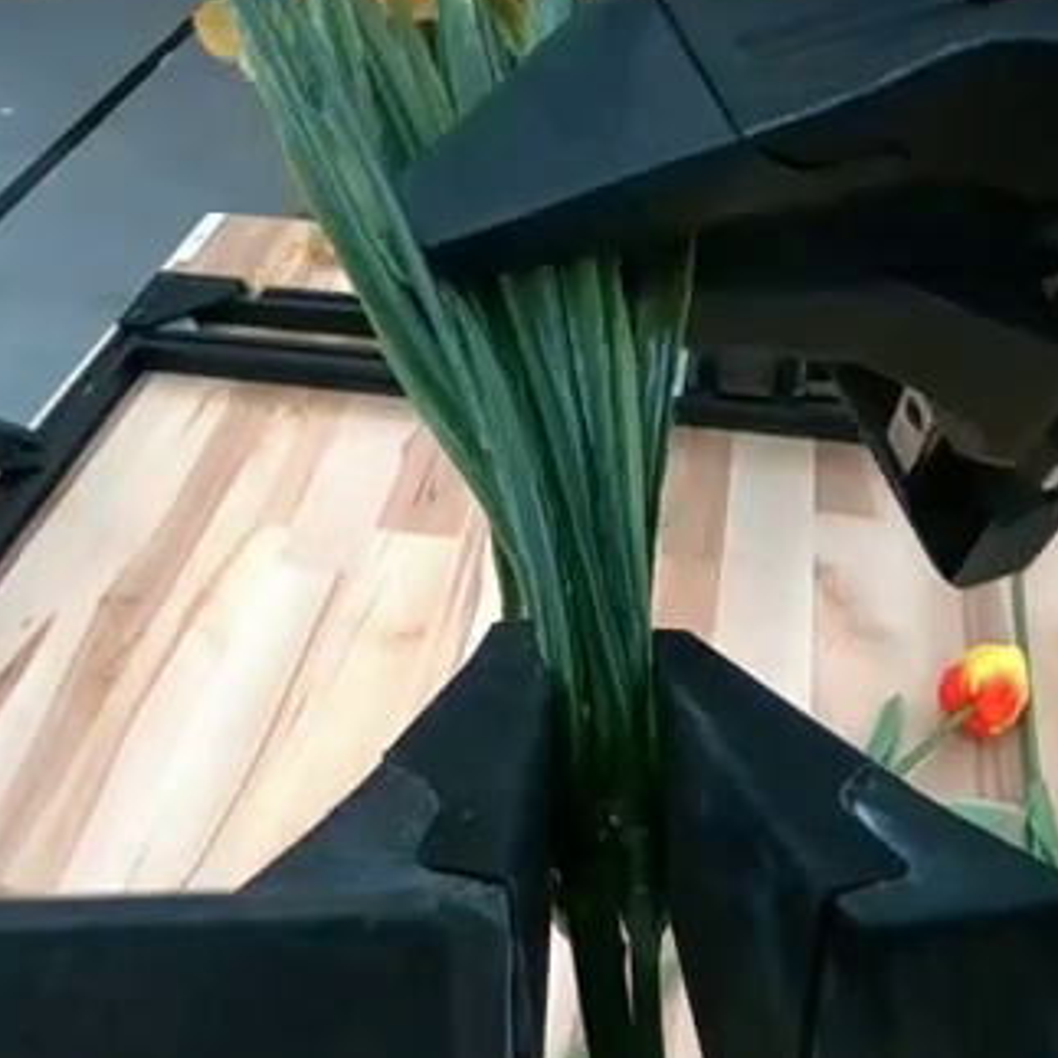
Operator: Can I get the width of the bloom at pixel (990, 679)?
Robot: 3.5cm
